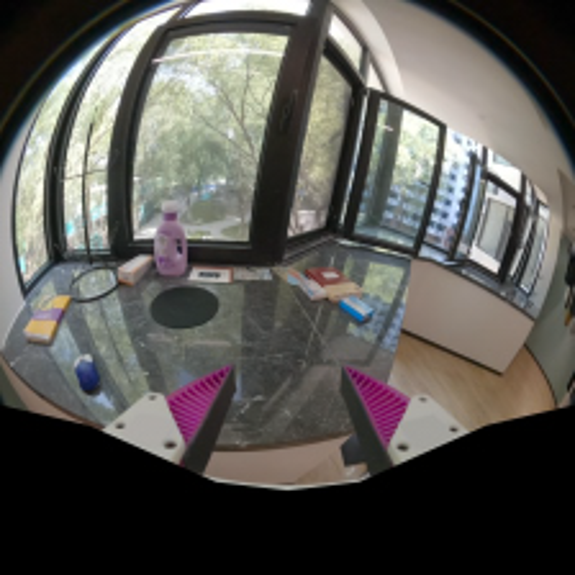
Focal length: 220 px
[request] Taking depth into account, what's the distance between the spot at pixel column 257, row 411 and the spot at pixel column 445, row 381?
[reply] Just about 204 centimetres.
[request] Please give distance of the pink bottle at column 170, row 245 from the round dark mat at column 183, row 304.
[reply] Straight line: 23 centimetres.
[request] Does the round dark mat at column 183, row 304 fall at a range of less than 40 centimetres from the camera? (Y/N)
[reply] N
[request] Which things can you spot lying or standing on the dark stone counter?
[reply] There is a pinkish-purple bottle, a round dark mat, a thin dark ring, a small blue object, a yellow and purple item, and several small boxes or packets.
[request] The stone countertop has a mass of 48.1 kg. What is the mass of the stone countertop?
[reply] The stone countertop has a mass of 48.1 kg.
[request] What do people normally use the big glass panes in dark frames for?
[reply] Letting in light and air.
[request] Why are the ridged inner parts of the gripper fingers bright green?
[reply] They're magenta, not green.
